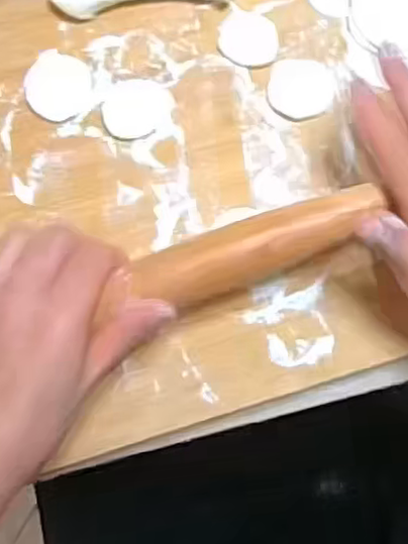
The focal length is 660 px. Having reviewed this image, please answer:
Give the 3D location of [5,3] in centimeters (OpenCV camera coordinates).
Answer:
(-13.2, -17.9, 43.0)

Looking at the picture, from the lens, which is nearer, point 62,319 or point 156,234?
point 62,319

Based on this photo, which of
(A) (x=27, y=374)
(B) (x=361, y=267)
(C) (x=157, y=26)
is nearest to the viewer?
(A) (x=27, y=374)

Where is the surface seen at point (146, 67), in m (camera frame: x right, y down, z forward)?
(-0.037, -0.133, 0.418)

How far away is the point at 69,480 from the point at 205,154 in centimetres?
33.2

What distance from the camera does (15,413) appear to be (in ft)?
1.004

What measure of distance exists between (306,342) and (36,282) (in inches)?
6.22

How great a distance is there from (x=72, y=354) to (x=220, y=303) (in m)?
0.103

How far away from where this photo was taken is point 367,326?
38.7cm

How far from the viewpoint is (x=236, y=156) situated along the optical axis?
0.406 meters

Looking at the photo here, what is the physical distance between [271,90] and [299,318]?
0.146 meters

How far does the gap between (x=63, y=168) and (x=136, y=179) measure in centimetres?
4.6

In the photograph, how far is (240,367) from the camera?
1.265 ft

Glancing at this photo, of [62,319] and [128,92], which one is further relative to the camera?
[128,92]

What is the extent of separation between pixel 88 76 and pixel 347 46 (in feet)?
0.558

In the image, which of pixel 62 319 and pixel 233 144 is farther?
pixel 233 144

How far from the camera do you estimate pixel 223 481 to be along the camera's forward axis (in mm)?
517

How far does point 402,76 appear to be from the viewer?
13.29 inches

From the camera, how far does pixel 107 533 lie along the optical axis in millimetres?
548

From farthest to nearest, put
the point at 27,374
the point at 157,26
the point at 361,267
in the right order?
the point at 157,26
the point at 361,267
the point at 27,374

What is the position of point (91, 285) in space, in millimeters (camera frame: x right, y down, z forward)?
(-55, 6, 332)

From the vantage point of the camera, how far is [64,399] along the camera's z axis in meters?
0.319

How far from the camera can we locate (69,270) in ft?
1.083
